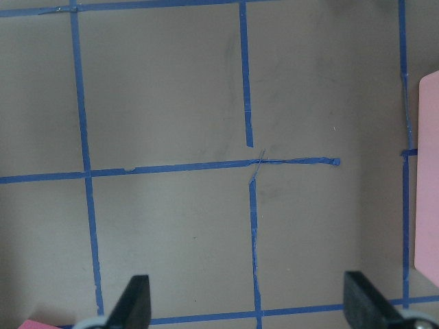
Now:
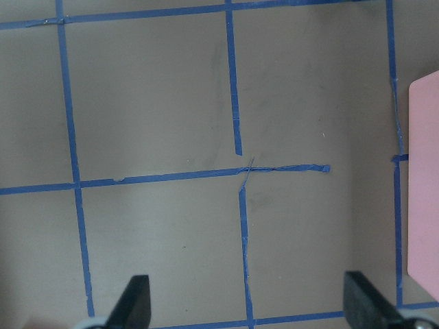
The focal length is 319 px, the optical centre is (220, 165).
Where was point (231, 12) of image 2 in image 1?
[244, 4]
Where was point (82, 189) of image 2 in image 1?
[93, 178]
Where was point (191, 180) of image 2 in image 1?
[201, 171]
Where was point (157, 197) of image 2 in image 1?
[167, 188]
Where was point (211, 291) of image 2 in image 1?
[220, 282]
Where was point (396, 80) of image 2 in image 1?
[406, 75]
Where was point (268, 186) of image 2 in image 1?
[278, 178]
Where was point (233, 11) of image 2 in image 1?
[247, 3]
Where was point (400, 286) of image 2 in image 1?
[406, 279]
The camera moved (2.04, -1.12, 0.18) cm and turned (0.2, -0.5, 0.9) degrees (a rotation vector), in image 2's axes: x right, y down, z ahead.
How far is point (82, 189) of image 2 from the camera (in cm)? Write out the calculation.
Match in image 1: (93, 178)
Lens distortion: small
Corrected for the turn = (93, 178) rotated by (-0.2, 0.5, -0.9) degrees = (96, 181)
Parallax in x = 96 − 82 = 14 px
Pixels from centre = 96 − 220 = -124 px
Depth = (focal length × move right − pixels from centre × move ahead) / parallax = (319 × 2.04 − (-124) × 0.18) / 14 = (650.76 − (-22.32)) / 14 = 673.08 / 14 = 48.1 cm
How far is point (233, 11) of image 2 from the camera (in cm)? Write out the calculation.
Match in image 1: (247, 3)
Lens distortion: small
Corrected for the turn = (247, 3) rotated by (-0.2, 0.5, -0.9) degrees = (247, 4)
Parallax in x = 247 − 233 = 14 px
Pixels from centre = 247 − 220 = 27 px
Depth = (focal length × move right − pixels from centre × move ahead) / parallax = (319 × 2.04 − 27 × 0.18) / 14 = (650.76 − 4.86) / 14 = 645.9 / 14 = 46.1 cm
